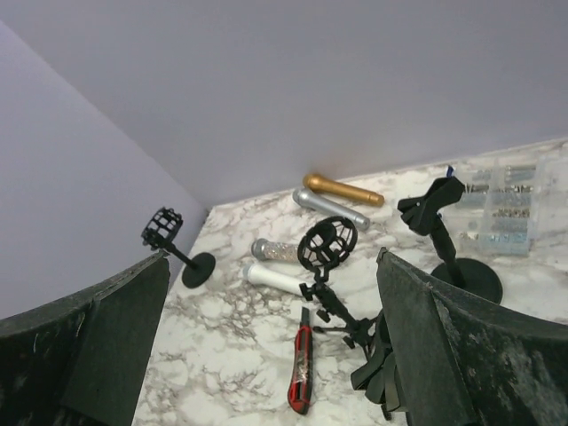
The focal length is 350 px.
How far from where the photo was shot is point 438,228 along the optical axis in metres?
0.442

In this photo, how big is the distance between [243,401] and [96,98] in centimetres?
82.0

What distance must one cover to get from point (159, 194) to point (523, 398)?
107.9cm

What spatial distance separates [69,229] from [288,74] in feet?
2.056

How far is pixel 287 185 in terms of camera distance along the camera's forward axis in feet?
3.203

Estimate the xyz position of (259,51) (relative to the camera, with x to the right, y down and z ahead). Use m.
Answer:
(-0.052, -0.318, 0.677)

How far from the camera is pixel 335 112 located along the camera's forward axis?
73.8 centimetres

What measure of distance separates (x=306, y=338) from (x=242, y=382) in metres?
0.157

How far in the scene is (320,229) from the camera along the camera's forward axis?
529 millimetres

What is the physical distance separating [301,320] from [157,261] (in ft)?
1.836

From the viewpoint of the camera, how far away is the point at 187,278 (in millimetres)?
950

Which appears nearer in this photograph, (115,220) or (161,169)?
(115,220)

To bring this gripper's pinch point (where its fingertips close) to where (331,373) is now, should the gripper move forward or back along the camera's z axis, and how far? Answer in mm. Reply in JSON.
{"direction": "forward", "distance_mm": 434}

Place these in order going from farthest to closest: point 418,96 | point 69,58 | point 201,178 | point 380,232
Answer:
point 201,178 → point 69,58 → point 380,232 → point 418,96

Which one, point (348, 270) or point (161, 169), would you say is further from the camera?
point (161, 169)

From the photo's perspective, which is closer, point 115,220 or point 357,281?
point 357,281

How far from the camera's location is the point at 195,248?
1.046 m

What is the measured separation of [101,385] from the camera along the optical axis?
0.095 meters

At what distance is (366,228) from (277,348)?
0.302m

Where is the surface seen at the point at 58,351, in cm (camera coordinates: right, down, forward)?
(-5.1, 3.0, 7.7)

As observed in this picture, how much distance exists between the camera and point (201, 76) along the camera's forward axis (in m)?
0.762

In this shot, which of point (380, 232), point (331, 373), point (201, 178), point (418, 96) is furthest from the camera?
point (201, 178)

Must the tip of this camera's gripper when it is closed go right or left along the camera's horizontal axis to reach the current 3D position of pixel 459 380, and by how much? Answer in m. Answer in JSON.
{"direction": "right", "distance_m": 0.046}

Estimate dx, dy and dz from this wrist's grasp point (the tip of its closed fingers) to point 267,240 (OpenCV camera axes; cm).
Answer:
(-3.9, 4.0, 68.4)

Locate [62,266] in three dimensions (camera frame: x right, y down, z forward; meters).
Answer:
(-0.522, 0.121, 0.804)

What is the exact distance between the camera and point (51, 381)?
0.245ft

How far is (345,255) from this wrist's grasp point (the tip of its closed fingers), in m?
0.346
